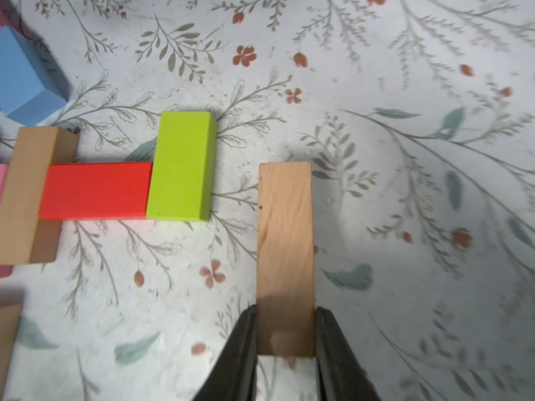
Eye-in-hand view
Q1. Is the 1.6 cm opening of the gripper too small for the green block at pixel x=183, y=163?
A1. yes

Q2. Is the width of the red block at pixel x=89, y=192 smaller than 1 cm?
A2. no

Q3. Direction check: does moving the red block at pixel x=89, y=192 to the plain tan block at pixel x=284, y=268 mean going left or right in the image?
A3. right

